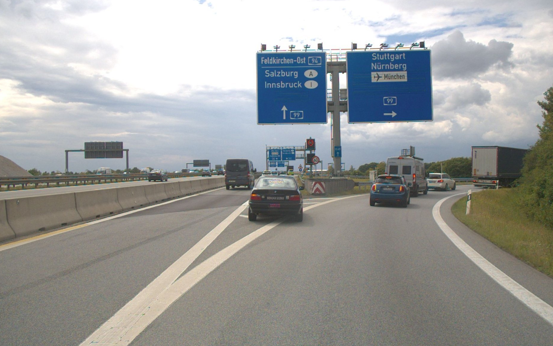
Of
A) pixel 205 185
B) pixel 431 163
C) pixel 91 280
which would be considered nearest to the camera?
pixel 91 280

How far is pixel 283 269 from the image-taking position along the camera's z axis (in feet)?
24.6

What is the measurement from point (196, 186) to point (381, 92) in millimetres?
17018

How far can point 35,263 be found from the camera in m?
7.92

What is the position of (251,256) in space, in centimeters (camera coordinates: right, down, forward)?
(-44, 142, 862)

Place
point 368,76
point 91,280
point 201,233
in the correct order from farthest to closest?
point 368,76, point 201,233, point 91,280

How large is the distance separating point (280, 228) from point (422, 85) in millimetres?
30395

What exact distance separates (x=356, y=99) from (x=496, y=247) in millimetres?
30330

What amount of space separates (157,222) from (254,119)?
85.3ft

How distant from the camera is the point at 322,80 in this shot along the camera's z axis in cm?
3940

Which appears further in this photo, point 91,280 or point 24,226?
point 24,226

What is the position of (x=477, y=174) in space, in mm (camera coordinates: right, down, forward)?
(20244, 148, 48390)

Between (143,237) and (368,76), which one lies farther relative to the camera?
(368,76)

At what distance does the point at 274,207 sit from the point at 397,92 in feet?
93.4

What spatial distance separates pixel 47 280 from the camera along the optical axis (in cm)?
667

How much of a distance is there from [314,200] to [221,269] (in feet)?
60.1

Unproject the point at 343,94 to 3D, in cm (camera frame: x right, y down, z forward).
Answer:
(557, -621, 3996)

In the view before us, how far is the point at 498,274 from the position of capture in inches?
293

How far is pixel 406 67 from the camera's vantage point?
129 feet

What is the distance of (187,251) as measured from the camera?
362 inches

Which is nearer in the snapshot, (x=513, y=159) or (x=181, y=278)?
(x=181, y=278)

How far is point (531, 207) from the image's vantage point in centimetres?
1924

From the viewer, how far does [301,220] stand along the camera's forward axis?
568 inches
